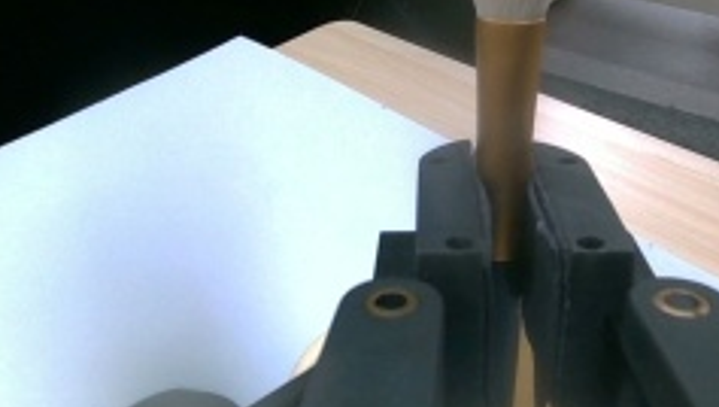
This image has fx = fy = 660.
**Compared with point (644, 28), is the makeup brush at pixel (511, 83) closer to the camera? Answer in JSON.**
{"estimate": true}

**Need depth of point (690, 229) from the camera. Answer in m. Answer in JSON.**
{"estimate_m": 0.329}

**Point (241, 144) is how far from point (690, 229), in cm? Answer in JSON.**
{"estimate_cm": 27.5}

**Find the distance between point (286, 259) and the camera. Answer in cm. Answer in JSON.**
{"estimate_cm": 34.3}

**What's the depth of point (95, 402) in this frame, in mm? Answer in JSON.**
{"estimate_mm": 300}

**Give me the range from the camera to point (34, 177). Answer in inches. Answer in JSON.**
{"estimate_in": 17.8}

